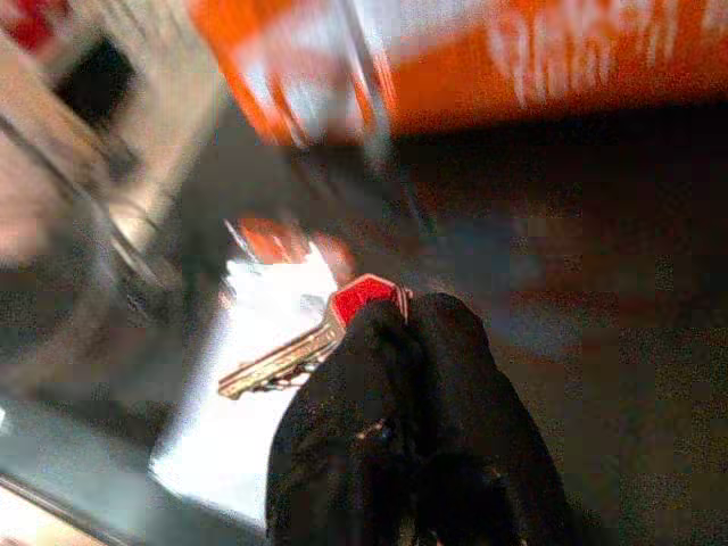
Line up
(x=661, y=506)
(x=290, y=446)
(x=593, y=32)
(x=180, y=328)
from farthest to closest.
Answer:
(x=180, y=328), (x=593, y=32), (x=661, y=506), (x=290, y=446)

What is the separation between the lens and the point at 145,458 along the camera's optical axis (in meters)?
0.177

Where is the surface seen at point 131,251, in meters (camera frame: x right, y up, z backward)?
(-0.127, 0.009, -0.251)

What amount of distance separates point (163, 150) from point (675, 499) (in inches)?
12.05

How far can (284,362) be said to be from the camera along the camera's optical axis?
0.121 meters

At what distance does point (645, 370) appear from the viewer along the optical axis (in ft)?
0.419

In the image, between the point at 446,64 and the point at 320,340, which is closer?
the point at 320,340

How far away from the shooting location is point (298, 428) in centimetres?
6.5

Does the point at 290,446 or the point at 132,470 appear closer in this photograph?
the point at 290,446

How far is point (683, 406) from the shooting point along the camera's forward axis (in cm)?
12.0

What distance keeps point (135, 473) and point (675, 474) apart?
0.585 feet

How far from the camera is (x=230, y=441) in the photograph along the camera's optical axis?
0.162 meters

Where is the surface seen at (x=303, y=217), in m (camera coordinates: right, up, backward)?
(-0.028, 0.023, -0.212)

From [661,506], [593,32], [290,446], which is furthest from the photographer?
[593,32]

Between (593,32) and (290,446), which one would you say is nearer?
(290,446)

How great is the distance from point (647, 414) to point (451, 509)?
90 millimetres

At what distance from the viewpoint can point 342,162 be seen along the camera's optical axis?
0.226 m

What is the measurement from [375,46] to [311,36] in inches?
1.16

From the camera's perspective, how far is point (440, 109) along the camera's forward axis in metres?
0.203

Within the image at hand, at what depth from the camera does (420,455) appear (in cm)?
6.1

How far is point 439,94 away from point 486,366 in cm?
15.5

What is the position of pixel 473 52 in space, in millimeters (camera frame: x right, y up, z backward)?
(41, 81, -173)

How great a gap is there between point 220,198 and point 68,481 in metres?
0.144
